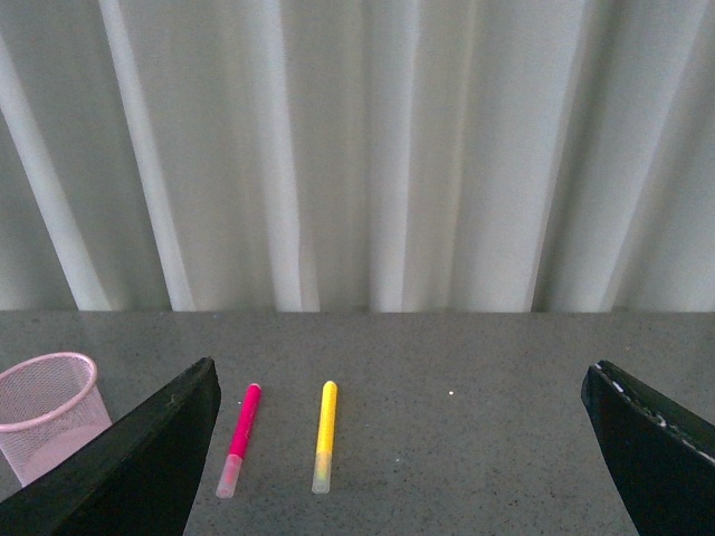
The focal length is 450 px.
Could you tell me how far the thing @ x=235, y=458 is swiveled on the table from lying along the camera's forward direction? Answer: approx. 2°
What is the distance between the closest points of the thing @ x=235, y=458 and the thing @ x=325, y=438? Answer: approx. 2.7in
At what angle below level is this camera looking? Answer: approx. 28°
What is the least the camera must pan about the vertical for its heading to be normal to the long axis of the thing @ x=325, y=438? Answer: approx. 88°
